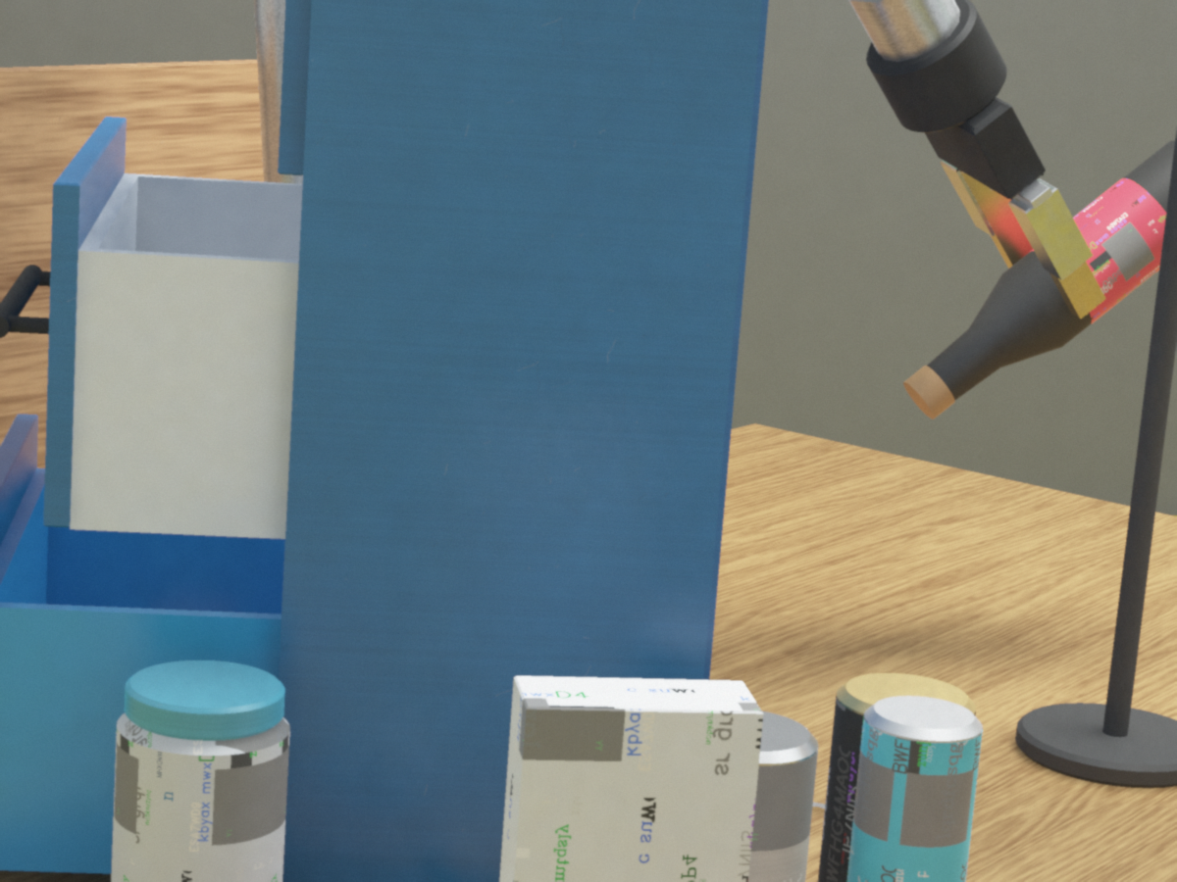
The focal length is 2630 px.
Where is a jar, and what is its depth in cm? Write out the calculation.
Pixel: (200, 775)
Endpoints: (115, 769), (286, 775)
Size in the image = √((286 − 115)² + (775 − 769)²) = 171 px
True size ≈ 7.5 cm
Depth = focal length × true size / size in the image = 2630 × 7.5 / 171 = 115.4 cm
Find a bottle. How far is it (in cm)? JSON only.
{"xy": [1036, 299], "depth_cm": 163.7}
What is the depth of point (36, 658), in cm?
122.6
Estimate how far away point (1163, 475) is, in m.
4.861
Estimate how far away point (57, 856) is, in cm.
125.0
